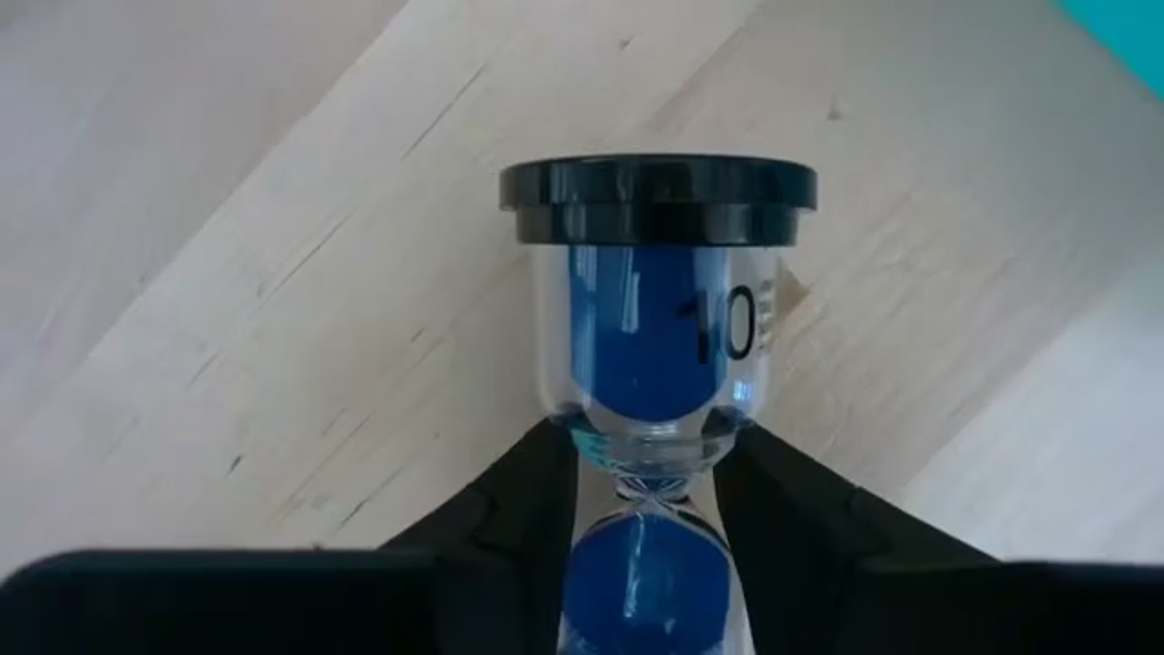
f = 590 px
1. The camera defines the axes x right, y down, z forward. What's the position of the blue-sand hourglass relative to it in cm?
(0.9, -1.4, 7.7)
